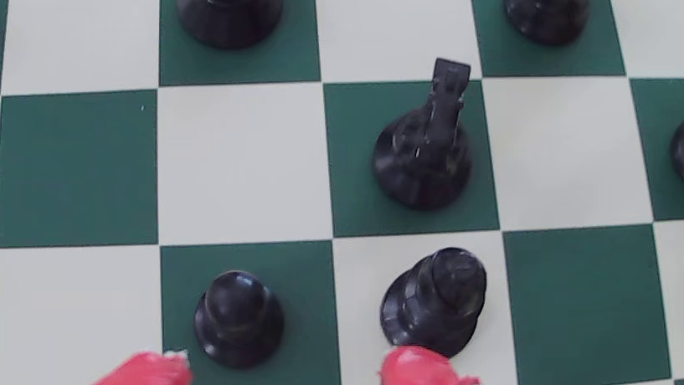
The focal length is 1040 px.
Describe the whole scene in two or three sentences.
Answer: A green and white checkered board fills the view, with several black chess pieces standing on it. One piece near the middle, on a green square, has a narrow, notched top. Two pinkish-red fingertips reach in from the bottom edge.
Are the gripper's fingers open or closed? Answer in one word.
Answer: Open
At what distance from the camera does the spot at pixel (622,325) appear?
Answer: About 0.220 m
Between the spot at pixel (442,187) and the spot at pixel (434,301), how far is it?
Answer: About 0.037 m
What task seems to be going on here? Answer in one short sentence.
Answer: The gripper seems to be handling pieces on a chess board.
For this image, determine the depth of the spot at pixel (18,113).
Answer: About 0.226 m
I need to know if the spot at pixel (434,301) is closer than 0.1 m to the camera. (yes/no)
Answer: No
